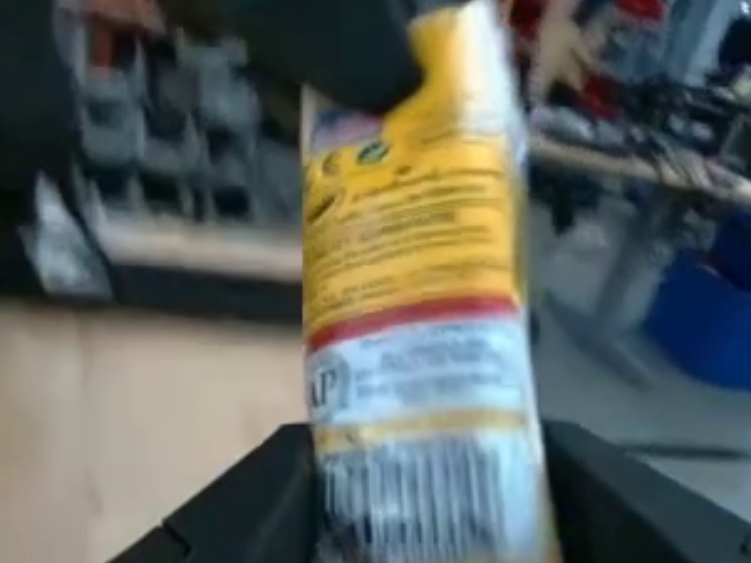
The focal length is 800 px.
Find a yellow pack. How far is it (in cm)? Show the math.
Location: (417, 311)
Opposite edges: (305, 306), (523, 294)
Size in the image = sqrt((523 - 305)^2 + (306 - 294)^2) = 218 px
True size: about 2.7 cm
Distance = focal length * true size / size in the image = 800 * 2.7 / 218 = 9.9 cm
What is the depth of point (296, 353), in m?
0.518
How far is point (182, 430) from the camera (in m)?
0.417
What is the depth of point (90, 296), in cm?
49.8
